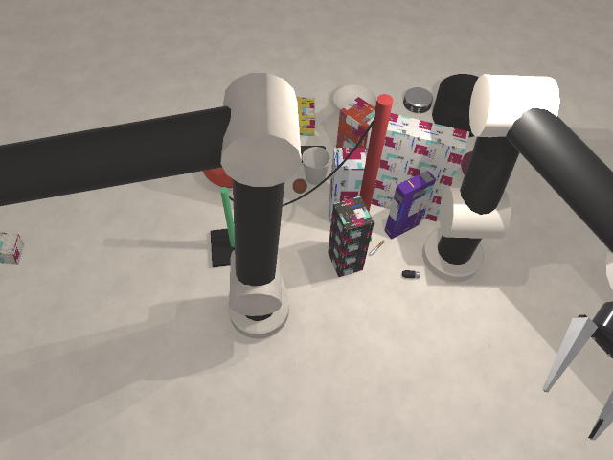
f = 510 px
[request] Which is closer to the camera if you compare the can at pixel (x=418, y=100) and the box at pixel (x=409, y=204)?
1) the box
2) the can
[reply] 1
[request] please estimate depth for the cup at pixel (x=315, y=160)
1) 2.66 metres
2) 1.38 metres
3) 0.72 metres
4) 0.37 metres
[reply] 2
[request] In this picture, how far from the camera is the surface at (x=315, y=183)?
1) 1.38 metres
2) 0.85 metres
[reply] 1
[request] Where along the depth axis is the surface at (x=264, y=296), counting from the camera?
1) 2.00 metres
2) 0.99 metres
[reply] 2
[request] Work out which of the surface at (x=429, y=246) and the surface at (x=192, y=428) is closer to the camera.
1) the surface at (x=192, y=428)
2) the surface at (x=429, y=246)
[reply] 1
[request] farther from camera: the surface at (x=190, y=178) or the surface at (x=388, y=107)?
1) the surface at (x=388, y=107)
2) the surface at (x=190, y=178)
[reply] 2
[request] Measure the can at pixel (x=418, y=100) to the cup at pixel (x=315, y=160), straight line.
1) 1.86 metres
2) 4.04 metres
3) 0.40 metres
4) 0.86 metres
[reply] 3
